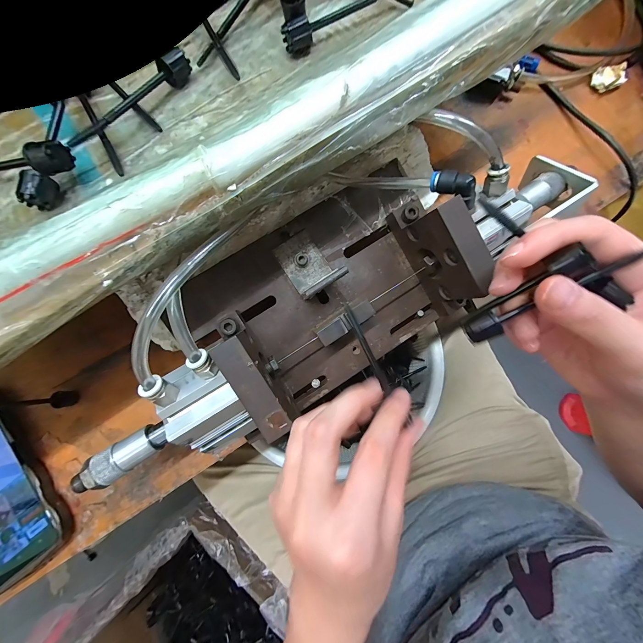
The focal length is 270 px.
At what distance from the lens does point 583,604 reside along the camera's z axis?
169 mm

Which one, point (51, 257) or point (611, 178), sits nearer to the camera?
point (51, 257)

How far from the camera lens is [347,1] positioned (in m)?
0.184

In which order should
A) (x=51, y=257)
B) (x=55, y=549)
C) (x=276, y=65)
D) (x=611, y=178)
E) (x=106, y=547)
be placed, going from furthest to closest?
(x=106, y=547), (x=611, y=178), (x=55, y=549), (x=276, y=65), (x=51, y=257)

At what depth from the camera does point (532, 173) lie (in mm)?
248

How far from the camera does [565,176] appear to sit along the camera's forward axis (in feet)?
0.745

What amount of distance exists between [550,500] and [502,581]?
0.167 meters

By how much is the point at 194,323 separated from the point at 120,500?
0.181 m

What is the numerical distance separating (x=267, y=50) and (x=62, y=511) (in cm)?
40.1

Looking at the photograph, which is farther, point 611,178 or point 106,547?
point 106,547

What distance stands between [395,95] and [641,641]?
1.095 feet

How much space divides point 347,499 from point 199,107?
239 mm

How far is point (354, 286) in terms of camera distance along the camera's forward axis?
0.248m

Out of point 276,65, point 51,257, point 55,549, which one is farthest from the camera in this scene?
point 55,549

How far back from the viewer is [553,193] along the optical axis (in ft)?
0.755

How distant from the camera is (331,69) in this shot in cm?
15.5

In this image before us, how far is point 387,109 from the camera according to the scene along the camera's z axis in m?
0.167

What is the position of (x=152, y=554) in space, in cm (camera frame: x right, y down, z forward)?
(-28.7, 39.6, 46.5)

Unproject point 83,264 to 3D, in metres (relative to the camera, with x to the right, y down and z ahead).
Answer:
(-0.123, -0.029, 0.142)

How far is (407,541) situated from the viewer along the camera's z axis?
0.296 meters

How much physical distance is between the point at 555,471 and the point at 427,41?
0.450 m

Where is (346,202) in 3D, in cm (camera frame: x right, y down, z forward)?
(2.2, -10.5, 24.2)

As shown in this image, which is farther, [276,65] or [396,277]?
[396,277]
